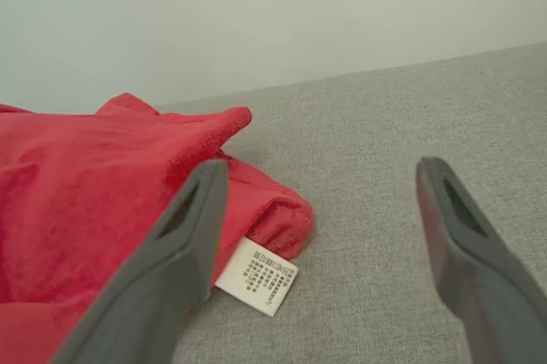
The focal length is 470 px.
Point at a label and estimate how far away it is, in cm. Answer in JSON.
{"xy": [258, 276], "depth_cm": 22.6}
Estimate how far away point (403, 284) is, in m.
0.222
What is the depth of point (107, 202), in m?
0.222
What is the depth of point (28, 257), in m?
0.199
